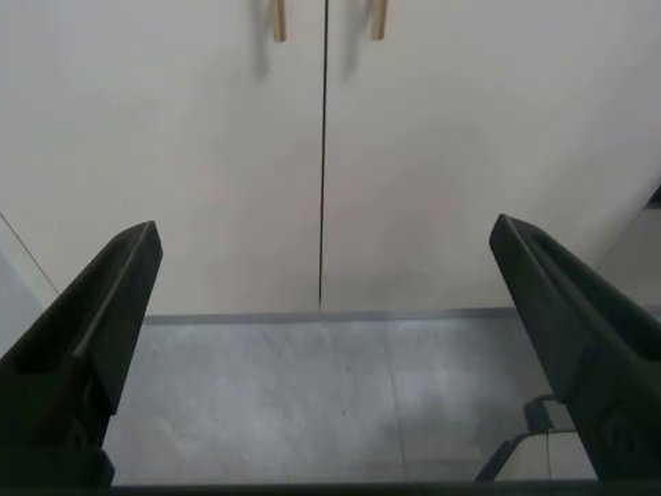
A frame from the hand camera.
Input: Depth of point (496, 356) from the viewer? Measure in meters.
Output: Close to 0.868 m.
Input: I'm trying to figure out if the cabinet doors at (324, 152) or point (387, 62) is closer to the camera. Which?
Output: point (387, 62)
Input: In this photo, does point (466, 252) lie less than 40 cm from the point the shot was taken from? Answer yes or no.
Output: No
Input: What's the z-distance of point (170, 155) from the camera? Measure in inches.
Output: Maybe 20.1 in.
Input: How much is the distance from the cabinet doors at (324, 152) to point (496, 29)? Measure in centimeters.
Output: They're about 21.1 cm apart.
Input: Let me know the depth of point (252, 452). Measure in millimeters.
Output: The depth is 741 mm.
